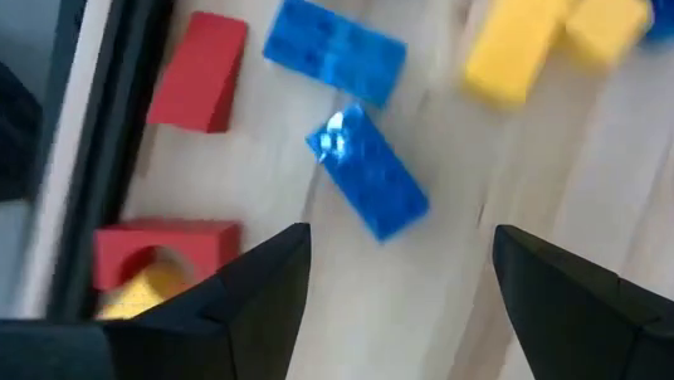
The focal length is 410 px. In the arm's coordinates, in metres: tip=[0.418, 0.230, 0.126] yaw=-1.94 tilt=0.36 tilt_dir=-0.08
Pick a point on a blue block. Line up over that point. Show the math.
Blue block: at (371, 175)
Spot straight below the gripper: (409, 209)
Offset right in the image ≈ -0.019 m
Offset up in the image ≈ 0.017 m
Image right, in the arm's axes = (cos(yaw), sin(yaw)) = (cos(-1.94), sin(-1.94)) = (-0.361, -0.933)
Image up, in the arm's axes = (-sin(yaw), cos(yaw)) = (0.933, -0.361)
Move = offset right × image right + offset up × image up = -0.019 × (-0.361, -0.933) + 0.017 × (0.933, -0.361) = (0.023, 0.012) m
New position = tip + move = (0.418, 0.230) + (0.023, 0.012) = (0.441, 0.242) m
Length of the move = √(0.023² + 0.012²) = 0.026 m
Lined up to begin with (within 0.02 m)? 0.026 ≥ 0.02, so no
